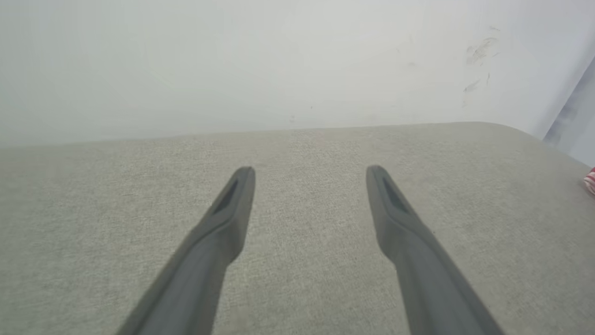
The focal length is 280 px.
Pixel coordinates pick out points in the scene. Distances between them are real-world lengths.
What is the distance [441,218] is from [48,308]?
305mm

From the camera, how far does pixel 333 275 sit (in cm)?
20.8

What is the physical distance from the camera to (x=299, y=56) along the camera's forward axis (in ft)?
1.692

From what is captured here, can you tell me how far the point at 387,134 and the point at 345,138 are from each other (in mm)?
77

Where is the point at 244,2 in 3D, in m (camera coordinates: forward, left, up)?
(0.441, 0.083, 0.261)

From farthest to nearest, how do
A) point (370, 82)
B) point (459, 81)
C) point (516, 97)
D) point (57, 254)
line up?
point (516, 97) > point (459, 81) > point (370, 82) > point (57, 254)

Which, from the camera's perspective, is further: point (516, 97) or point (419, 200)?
point (516, 97)

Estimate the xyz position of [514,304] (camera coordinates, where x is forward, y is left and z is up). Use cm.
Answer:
(19.9, -16.3, -10.4)

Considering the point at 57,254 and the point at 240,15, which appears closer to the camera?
the point at 57,254

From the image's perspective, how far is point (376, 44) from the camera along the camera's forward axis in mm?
548

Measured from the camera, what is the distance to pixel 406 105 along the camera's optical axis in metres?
0.661

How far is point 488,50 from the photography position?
2.093 ft

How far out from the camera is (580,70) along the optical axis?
29.64 inches

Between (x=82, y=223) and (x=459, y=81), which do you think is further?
(x=459, y=81)

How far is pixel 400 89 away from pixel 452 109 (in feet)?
0.638

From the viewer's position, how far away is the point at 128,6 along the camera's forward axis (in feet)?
1.320

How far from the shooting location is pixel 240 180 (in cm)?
9.4

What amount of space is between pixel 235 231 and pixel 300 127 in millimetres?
532

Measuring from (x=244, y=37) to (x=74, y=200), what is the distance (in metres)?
0.344

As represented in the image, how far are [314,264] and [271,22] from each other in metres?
0.409

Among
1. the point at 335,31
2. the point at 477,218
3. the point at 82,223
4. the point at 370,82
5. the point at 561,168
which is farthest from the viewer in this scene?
the point at 370,82

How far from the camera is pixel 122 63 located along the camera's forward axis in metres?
0.441

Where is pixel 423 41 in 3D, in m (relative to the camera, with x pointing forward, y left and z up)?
(0.578, -0.273, 0.274)
